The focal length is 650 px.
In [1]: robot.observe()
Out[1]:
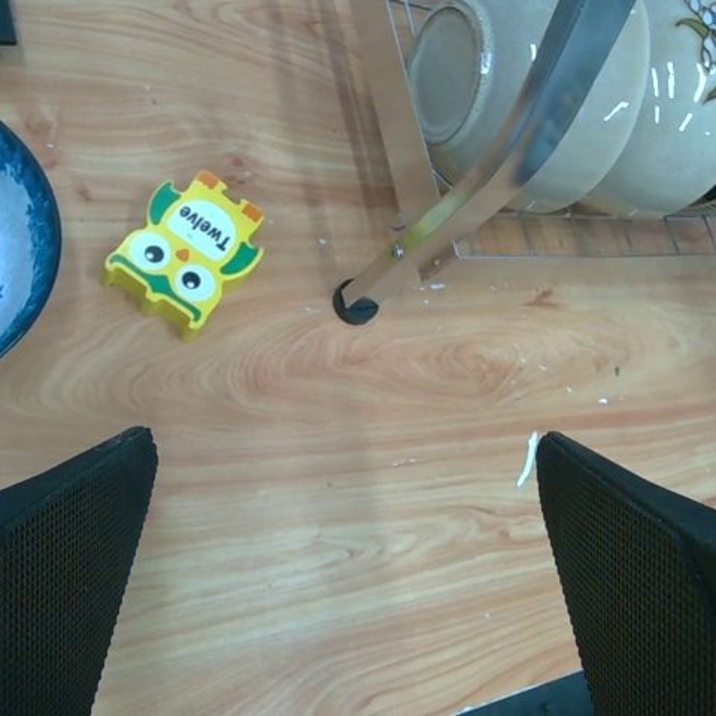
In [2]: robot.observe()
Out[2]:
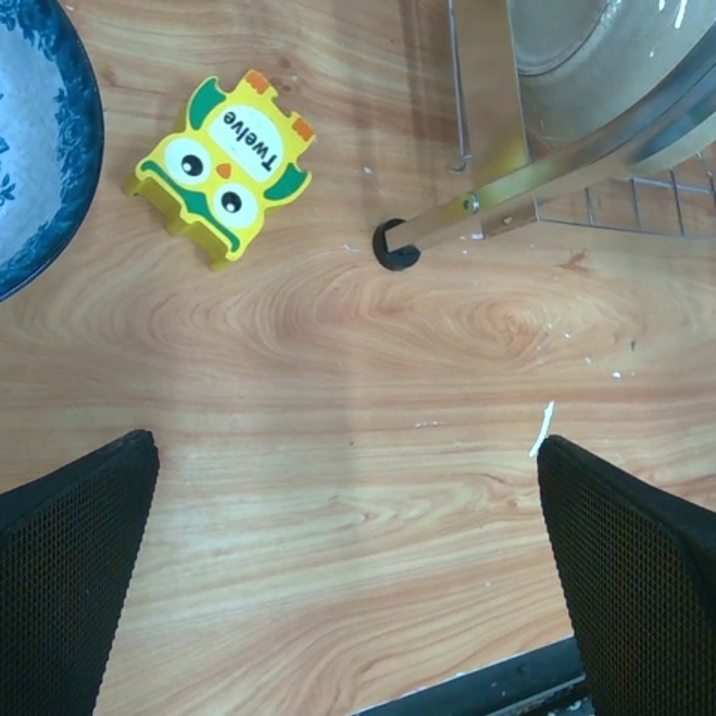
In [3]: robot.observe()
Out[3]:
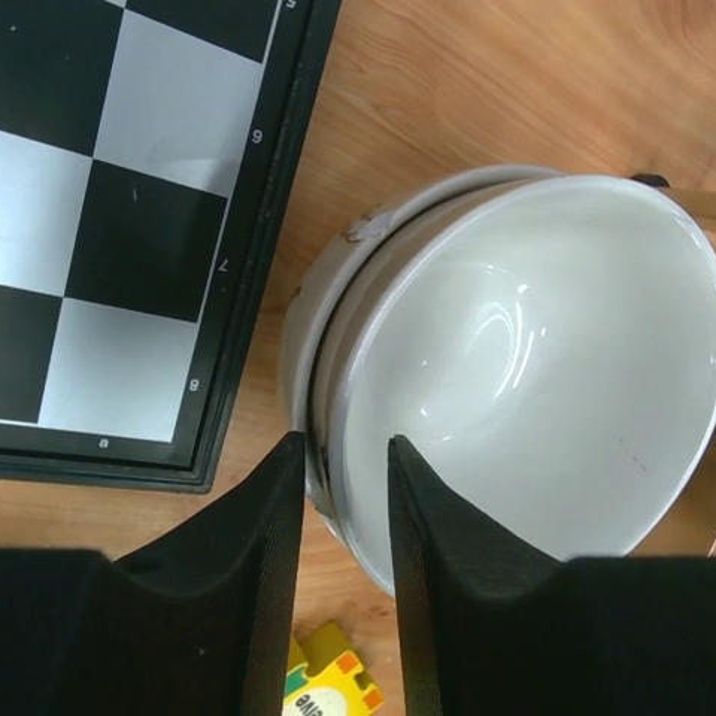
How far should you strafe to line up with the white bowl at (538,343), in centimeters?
right: 5.8
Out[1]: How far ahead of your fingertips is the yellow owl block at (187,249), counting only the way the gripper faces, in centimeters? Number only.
13.7
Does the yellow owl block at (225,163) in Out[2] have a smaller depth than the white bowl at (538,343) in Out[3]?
no
